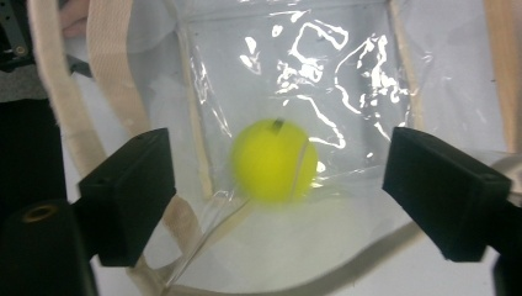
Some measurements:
### teleop here, will the tennis ball fit between the pads at 8.8 in open?
[a] No
[b] Yes
b

### depth from camera for the tennis ball
[a] 20.9 in
[b] 10.9 in
[c] 5.7 in
[d] 3.0 in
b

